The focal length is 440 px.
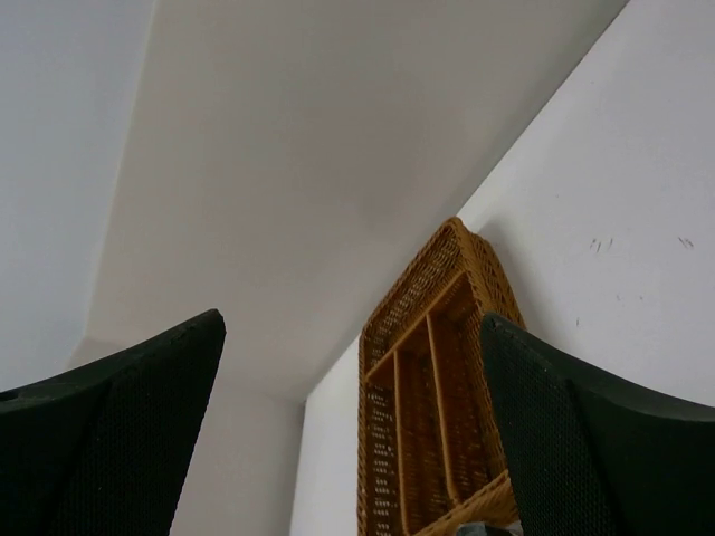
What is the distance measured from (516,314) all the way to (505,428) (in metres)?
0.38

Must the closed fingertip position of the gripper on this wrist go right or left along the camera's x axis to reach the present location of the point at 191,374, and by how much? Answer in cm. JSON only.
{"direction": "left", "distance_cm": 4.4}

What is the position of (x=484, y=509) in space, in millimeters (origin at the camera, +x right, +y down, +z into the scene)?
(98, 206, 366)

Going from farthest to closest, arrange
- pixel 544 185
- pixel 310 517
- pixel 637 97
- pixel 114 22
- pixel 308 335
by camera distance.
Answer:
pixel 308 335, pixel 310 517, pixel 114 22, pixel 544 185, pixel 637 97

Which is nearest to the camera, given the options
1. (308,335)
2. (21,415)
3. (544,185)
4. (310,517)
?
(21,415)

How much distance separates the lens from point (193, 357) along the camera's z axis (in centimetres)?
12.4

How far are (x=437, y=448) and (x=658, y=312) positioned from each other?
300mm

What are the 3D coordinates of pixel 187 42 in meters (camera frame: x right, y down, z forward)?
(-0.259, -0.319, 0.623)

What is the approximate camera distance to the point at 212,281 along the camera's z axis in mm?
901

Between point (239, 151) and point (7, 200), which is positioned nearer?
point (239, 151)

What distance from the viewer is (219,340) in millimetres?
147

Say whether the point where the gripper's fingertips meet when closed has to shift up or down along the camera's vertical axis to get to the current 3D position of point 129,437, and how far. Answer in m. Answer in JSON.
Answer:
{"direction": "down", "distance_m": 0.017}

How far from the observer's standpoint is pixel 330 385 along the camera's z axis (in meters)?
1.01

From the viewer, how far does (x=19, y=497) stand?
65 millimetres

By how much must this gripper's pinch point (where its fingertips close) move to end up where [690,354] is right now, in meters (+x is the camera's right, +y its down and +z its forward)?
(0.248, 0.048, 0.175)

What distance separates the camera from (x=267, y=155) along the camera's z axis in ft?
2.40

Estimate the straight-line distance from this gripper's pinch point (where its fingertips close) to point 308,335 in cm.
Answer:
88.2

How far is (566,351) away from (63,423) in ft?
1.44

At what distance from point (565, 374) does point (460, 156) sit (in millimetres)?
693

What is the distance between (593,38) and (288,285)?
677 mm

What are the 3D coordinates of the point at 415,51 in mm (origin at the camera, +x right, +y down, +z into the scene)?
(70, -311, 637)

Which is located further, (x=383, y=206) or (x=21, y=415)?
(x=383, y=206)

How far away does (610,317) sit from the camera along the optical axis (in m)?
0.40

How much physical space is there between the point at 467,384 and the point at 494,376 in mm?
416

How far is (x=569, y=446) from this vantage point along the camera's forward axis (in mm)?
83

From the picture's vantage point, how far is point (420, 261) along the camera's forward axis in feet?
2.27

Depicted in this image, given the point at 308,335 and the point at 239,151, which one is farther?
the point at 308,335
